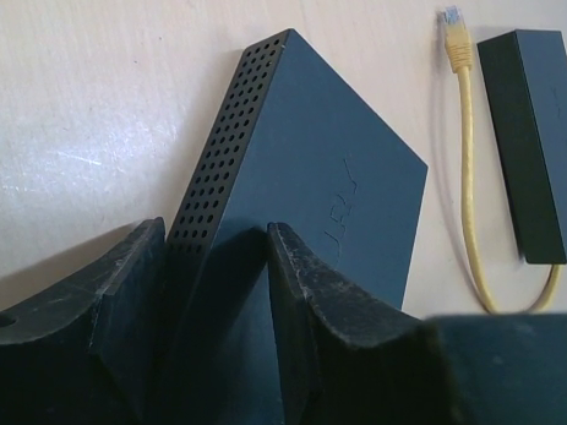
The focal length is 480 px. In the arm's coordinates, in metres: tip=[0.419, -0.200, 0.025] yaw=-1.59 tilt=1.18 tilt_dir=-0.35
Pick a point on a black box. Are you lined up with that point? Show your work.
Black box: at (539, 129)
Spot straight below the gripper: (214, 230)
Offset right in the image ≈ 0.254 m
Offset up in the image ≈ 0.075 m
Image right, in the arm's axes = (cos(yaw), sin(yaw)) = (cos(-1.59), sin(-1.59)) = (-0.019, -1.000)
Image up, in the arm's axes = (-sin(yaw), cos(yaw)) = (1.000, -0.019)
Move = offset right × image right + offset up × image up = 0.254 × (-0.019, -1.000) + 0.075 × (1.000, -0.019) = (0.070, -0.255) m
Goal = tip + move = (0.419, -0.200) + (0.070, -0.255) = (0.489, -0.455) m
Distance to move = √(0.070² + (-0.255)²) = 0.264 m
Lined up (within 0.02 m)? 0.264 ≥ 0.02, so no
